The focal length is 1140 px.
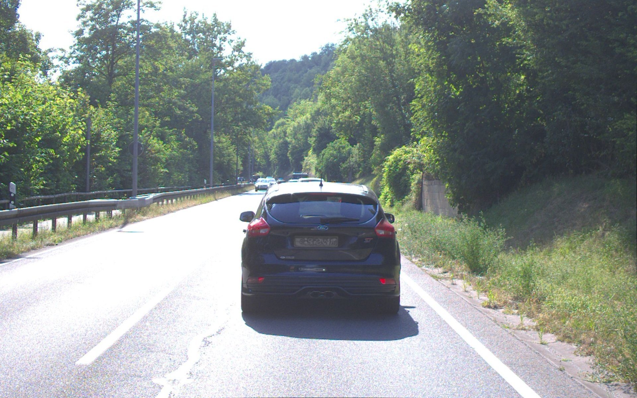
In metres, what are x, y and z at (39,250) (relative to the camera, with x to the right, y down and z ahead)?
(-5.59, 1.13, 22.98)

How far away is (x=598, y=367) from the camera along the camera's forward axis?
9.12 metres

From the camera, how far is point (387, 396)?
805cm

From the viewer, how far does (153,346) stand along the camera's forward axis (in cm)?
1005

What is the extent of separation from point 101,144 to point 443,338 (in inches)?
1544

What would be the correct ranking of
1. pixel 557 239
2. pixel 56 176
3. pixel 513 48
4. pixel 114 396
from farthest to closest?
1. pixel 56 176
2. pixel 513 48
3. pixel 557 239
4. pixel 114 396

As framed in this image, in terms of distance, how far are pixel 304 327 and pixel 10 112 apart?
23.8 metres

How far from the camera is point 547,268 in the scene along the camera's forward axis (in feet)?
53.4

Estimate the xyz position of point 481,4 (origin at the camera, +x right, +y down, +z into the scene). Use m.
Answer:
(4.04, -4.61, 27.76)

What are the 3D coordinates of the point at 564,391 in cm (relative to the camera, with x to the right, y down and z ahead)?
(178, 140, 818)

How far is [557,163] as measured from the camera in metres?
28.1

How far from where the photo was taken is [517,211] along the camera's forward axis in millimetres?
26681

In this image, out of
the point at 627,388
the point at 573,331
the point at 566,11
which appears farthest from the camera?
the point at 566,11

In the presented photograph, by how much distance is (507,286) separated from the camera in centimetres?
1554

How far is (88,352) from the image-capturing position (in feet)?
32.2

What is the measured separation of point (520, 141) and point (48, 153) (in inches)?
653

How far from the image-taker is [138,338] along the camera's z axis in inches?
429

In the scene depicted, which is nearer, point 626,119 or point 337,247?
point 337,247

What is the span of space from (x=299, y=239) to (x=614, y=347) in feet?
12.6

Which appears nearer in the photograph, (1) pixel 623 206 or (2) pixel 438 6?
(1) pixel 623 206

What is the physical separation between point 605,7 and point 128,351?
40.0 ft

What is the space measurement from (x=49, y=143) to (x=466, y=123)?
15.7 m

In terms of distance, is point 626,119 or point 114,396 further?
point 626,119
